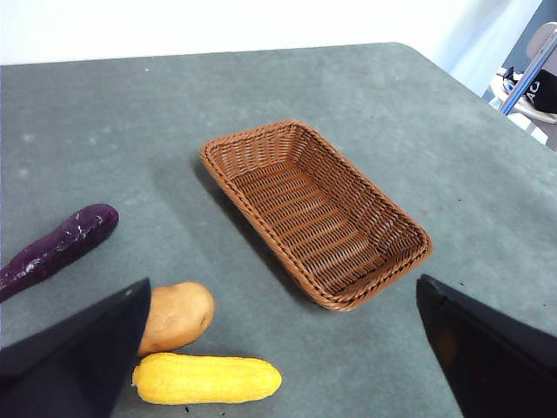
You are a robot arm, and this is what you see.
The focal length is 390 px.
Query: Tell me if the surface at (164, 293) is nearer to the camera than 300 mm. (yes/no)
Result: No
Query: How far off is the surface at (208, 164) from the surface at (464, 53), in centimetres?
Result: 114.7 cm
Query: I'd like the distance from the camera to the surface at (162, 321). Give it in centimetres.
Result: 36.1 cm
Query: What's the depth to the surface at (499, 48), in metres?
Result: 1.400 m
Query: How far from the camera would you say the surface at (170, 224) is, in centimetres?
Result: 50.9 cm
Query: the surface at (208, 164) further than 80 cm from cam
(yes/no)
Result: No
